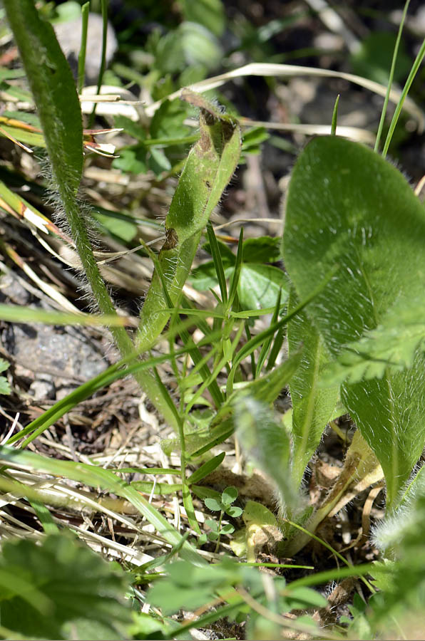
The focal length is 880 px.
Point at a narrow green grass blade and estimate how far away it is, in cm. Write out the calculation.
Position in the image: (269, 340)
Endpoints: (256, 376), (281, 289)
Size in pixels = sqrt((281 - 256)^2 + (376 - 289)^2) = 91 px
Actual size: about 3.1 cm
Distance from the camera = focal length * actual size / size in pixels = 880 * 3.1 / 91 = 30.0 cm
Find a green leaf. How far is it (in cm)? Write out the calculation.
Position in the image: (190, 210)
Endpoints: (145, 345), (222, 114)
Size in pixels = sqrt((222 - 145)^2 + (345 - 114)^2) = 243 px
Actual size: about 8.2 cm
Distance from the camera = focal length * actual size / size in pixels = 880 * 8.2 / 243 = 29.7 cm
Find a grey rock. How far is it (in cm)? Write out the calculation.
Position in the image: (93, 45)
Endpoints: (71, 20), (97, 80)
Size in pixels = sqrt((97 - 71)^2 + (80 - 20)^2) = 65 px
Actual size: about 3.5 cm
Distance from the camera = focal length * actual size / size in pixels = 880 * 3.5 / 65 = 47.4 cm
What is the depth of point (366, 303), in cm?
27.0
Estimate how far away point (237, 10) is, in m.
0.57
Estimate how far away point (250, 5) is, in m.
0.57
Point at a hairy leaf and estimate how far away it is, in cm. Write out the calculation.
Position in the image: (308, 390)
Endpoints: (292, 288), (298, 484)
Size in pixels = sqrt((298 - 292)^2 + (484 - 288)^2) = 196 px
Actual size: about 6.3 cm
Distance from the camera = focal length * actual size / size in pixels = 880 * 6.3 / 196 = 28.3 cm
